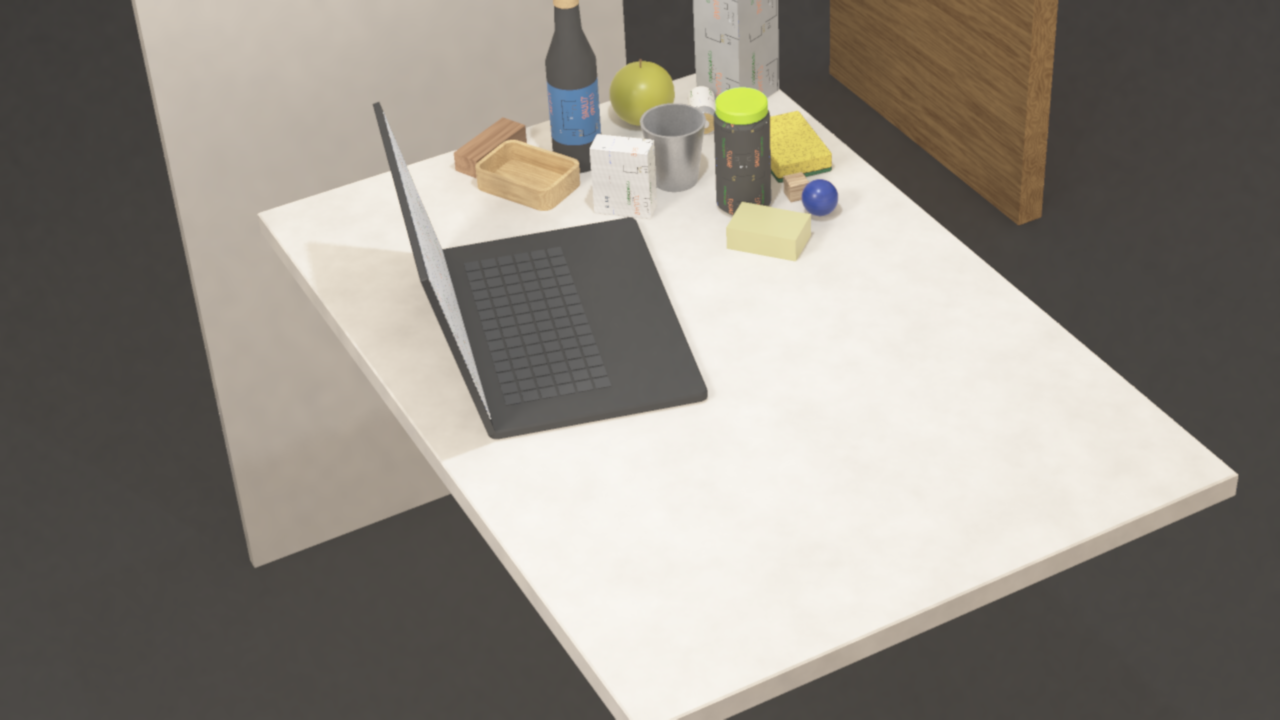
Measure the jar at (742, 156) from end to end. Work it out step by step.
Actual span: about 12.9 cm
Edges: (740, 88), (744, 201)
Apparent span = sqrt((744 - 740)^2 + (201 - 88)^2) = 113 px
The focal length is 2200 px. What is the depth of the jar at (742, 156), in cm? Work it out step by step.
Distance = focal length * actual span / apparent span = 2200 * 12.9 / 113 = 251.2 cm
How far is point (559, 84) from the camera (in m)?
2.558
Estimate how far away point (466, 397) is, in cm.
230.1
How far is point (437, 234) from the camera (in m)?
2.542
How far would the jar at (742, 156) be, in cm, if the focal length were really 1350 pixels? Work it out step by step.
Distance = focal length * actual span / apparent span = 1350 * 12.9 / 113 = 154.1 cm
